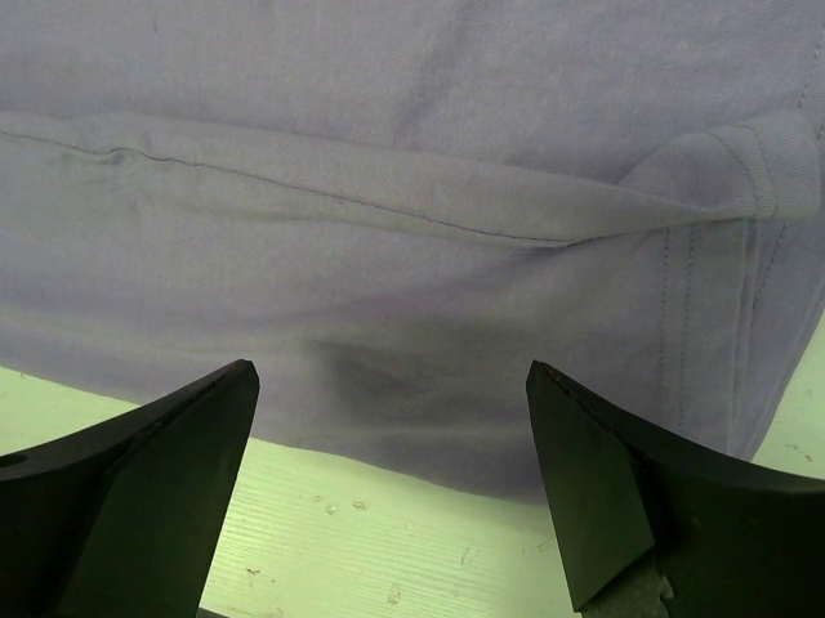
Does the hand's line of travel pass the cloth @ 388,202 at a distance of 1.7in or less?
Yes.
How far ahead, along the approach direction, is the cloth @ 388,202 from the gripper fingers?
~5.3cm.
